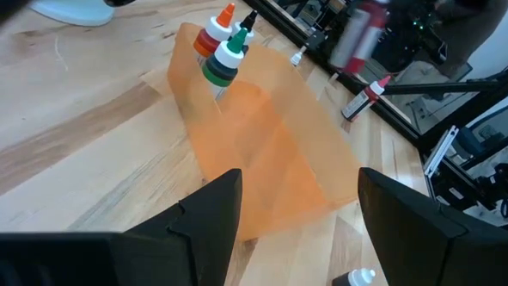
left or right to line up w/ the cap at column 226, row 15?
Left
Is the gripper going to be short of the cap at column 226, row 15 even after moving 0.5 m in the direction it points? Answer yes or no.
No
fingertips to the orange-topped bottle at column 215, row 33 under 0.61 m? Answer yes or no.
Yes
Measure how far the cap at column 226, row 15 sits above or below the gripper's centerline in the wrist view.
Up 0.074 m
